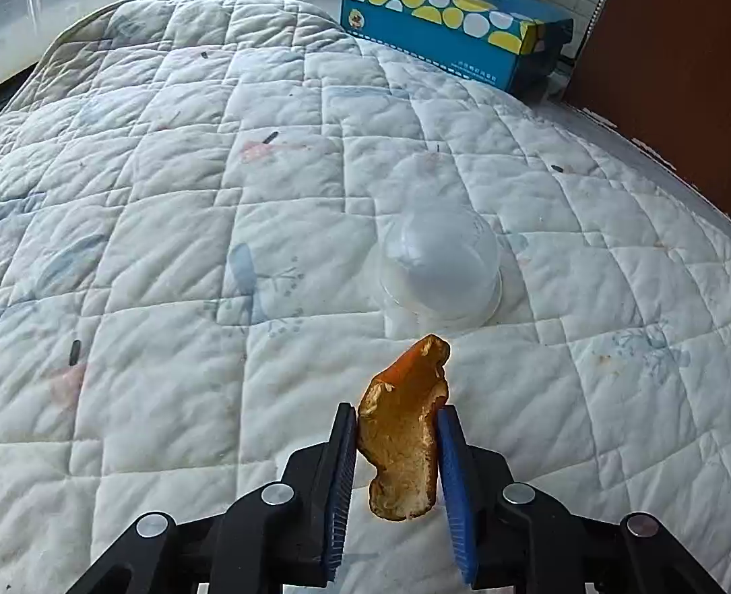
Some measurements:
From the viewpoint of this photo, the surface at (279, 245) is 20.8 centimeters away.
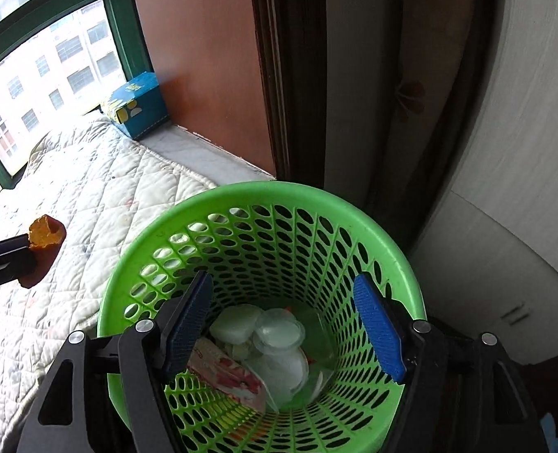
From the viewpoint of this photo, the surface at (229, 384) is 25.8 centimeters away.
